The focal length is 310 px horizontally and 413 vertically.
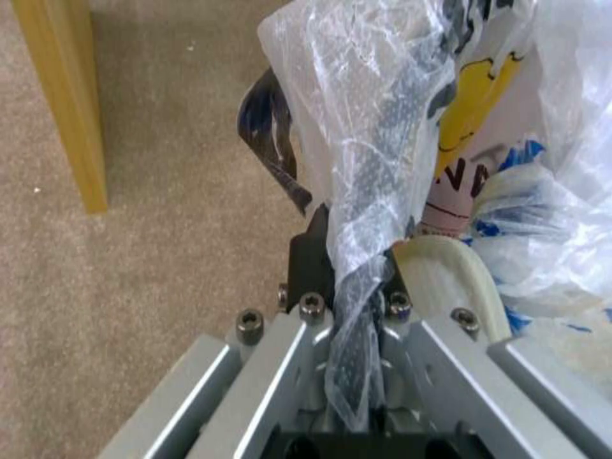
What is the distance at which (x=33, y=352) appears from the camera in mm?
327

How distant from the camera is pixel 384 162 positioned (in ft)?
0.315

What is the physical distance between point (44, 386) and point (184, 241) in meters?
0.184

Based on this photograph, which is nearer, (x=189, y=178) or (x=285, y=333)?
(x=285, y=333)

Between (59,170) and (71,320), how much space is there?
7.17 inches

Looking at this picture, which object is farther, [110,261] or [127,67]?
[127,67]

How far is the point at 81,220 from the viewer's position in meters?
0.406

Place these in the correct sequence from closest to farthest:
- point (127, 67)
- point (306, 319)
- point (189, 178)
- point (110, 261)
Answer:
point (306, 319) → point (110, 261) → point (189, 178) → point (127, 67)

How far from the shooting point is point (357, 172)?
0.314ft

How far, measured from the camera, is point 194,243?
424 millimetres

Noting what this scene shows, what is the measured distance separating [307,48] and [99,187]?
391mm

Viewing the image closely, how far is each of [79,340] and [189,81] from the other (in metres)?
0.384

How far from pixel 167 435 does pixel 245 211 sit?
415 mm

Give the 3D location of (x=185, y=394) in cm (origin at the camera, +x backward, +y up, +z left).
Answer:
(-6.8, -2.7, 2.6)

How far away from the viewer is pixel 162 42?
61.9cm

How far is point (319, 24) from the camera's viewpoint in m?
0.103

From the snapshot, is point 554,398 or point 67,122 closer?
point 554,398

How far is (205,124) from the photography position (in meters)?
0.533

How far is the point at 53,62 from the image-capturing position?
29.3cm

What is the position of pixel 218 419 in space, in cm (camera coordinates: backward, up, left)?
(-6.3, -2.9, 1.8)

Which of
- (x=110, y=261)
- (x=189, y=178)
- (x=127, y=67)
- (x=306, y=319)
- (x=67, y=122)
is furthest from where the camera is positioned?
(x=127, y=67)

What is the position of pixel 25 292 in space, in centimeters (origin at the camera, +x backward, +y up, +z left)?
(-35.1, -5.3, 31.9)
